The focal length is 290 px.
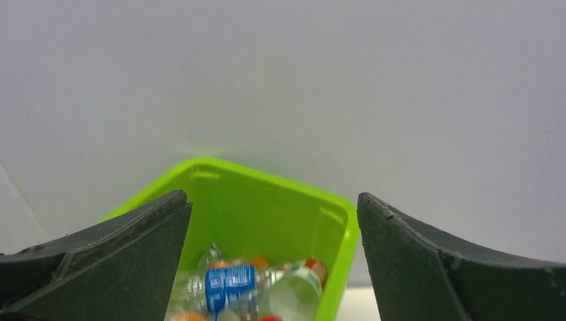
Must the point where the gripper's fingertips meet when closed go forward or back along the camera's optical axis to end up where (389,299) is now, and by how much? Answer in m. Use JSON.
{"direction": "back", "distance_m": 0.047}

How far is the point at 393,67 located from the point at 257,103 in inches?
8.15

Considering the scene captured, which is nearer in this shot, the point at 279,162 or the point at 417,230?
the point at 417,230

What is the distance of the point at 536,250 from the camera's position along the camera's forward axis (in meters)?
0.681

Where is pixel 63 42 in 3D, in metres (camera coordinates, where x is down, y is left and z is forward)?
(-0.160, 0.287, 0.375)

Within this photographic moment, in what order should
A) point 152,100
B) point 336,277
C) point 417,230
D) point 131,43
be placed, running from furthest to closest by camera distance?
point 152,100, point 131,43, point 336,277, point 417,230

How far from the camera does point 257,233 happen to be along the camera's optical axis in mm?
502

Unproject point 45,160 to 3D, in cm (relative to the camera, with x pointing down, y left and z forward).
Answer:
(-0.6, 38.6, 46.7)

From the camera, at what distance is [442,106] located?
1.501 ft

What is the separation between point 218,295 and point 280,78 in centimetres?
31.4

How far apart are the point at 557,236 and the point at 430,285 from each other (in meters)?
0.844

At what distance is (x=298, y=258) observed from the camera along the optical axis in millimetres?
489

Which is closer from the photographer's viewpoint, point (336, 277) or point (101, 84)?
point (336, 277)

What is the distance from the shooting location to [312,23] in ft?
1.253

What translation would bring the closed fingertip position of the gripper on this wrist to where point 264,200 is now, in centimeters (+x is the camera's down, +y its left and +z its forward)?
(4.2, 2.2, 31.2)

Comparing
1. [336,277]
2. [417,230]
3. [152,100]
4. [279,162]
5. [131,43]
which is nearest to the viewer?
[417,230]

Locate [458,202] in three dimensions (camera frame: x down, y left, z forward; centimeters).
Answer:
(7.7, -35.9, 58.1)

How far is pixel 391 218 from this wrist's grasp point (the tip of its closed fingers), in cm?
6.4

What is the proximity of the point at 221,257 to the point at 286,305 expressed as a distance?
0.211 metres

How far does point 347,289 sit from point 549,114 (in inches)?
21.10

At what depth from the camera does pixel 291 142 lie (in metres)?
0.483

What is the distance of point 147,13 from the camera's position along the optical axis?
1.197 ft

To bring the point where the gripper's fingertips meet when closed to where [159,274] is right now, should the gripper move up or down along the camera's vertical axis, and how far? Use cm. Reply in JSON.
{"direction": "down", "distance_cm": 2.7}

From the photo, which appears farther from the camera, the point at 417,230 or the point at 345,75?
the point at 345,75

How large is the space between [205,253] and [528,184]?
643 mm

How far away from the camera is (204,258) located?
53.0 centimetres

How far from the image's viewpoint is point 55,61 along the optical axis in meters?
0.387
